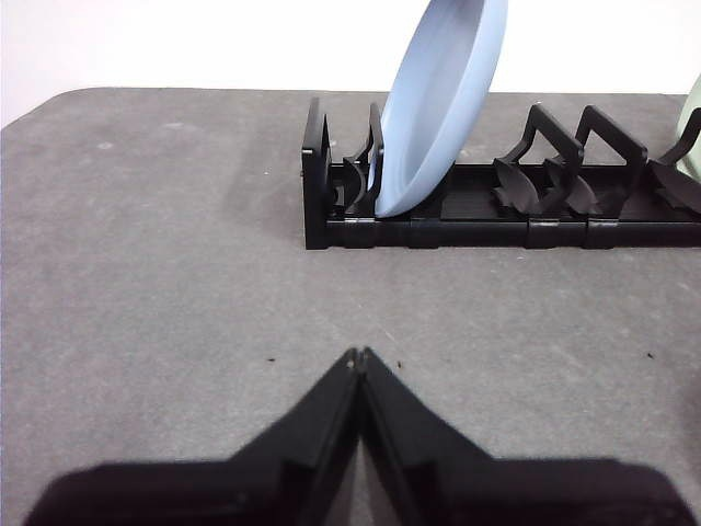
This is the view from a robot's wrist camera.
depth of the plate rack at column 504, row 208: 41.7 centimeters
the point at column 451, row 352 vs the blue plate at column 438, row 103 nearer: the point at column 451, row 352
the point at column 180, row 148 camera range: 53.6 centimeters
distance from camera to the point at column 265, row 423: 25.1 centimeters
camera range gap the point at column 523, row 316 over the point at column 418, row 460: 24.3 centimeters
